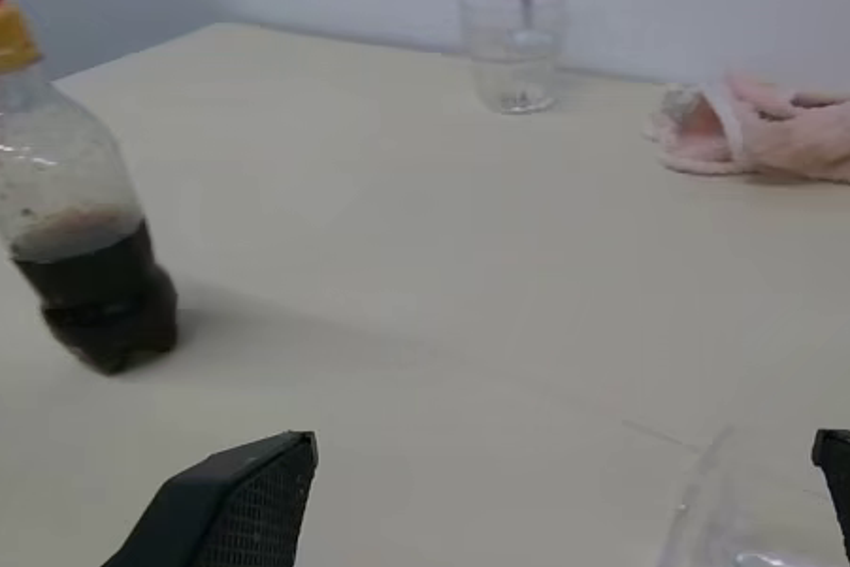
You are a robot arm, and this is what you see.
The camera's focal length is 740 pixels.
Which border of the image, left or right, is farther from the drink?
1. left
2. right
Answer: 2
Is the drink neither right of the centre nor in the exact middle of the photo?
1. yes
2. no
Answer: 1
